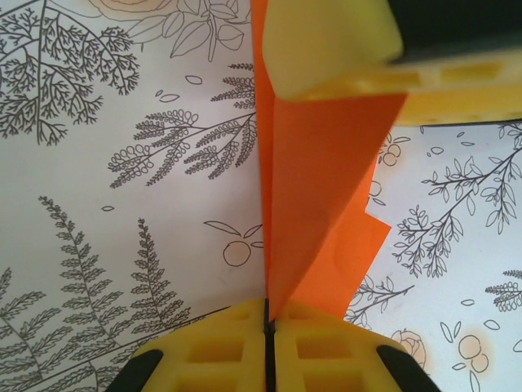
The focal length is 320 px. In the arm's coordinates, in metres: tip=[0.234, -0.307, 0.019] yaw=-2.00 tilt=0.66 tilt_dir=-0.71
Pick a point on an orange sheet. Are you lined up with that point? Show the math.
Orange sheet: pixel (318, 146)
Going straight down, the gripper lands at: (266, 310)
Gap right in the picture: about 0.009 m
Gap up in the picture: about 0.045 m
Picture right, in the arm's axes = (cos(yaw), sin(yaw)) = (cos(-2.00), sin(-2.00)) = (-0.416, -0.909)
Picture up, in the arm's axes = (-sin(yaw), cos(yaw)) = (0.909, -0.416)
Move = gap right * picture right + gap up * picture up = 0.009 * (-0.416, -0.909) + 0.045 * (0.909, -0.416) = (0.037, -0.027) m
Target = tip + move = (0.234, -0.307) + (0.037, -0.027) = (0.271, -0.334) m
Distance to move = sqrt(0.037^2 + (-0.027)^2) = 0.046 m
Lined up (within 0.02 m)? 0.046 >= 0.02, so no
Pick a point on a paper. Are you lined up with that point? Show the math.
Paper: pixel (117, 89)
Going straight down, the gripper lands at: (266, 310)
Gap right in the picture: about -0.047 m
Gap up in the picture: about 0.069 m
Picture right, in the arm's axes = (cos(yaw), sin(yaw)) = (cos(-2.00), sin(-2.00)) = (-0.416, -0.909)
Picture up, in the arm's axes = (-sin(yaw), cos(yaw)) = (0.909, -0.416)
Move = gap right * picture right + gap up * picture up = -0.047 * (-0.416, -0.909) + 0.069 * (0.909, -0.416) = (0.082, 0.014) m
Target = tip + move = (0.234, -0.307) + (0.082, 0.014) = (0.316, -0.293) m
Distance to move = sqrt(0.082^2 + 0.014^2) = 0.083 m
Lined up (within 0.02 m)? 0.083 >= 0.02, so no
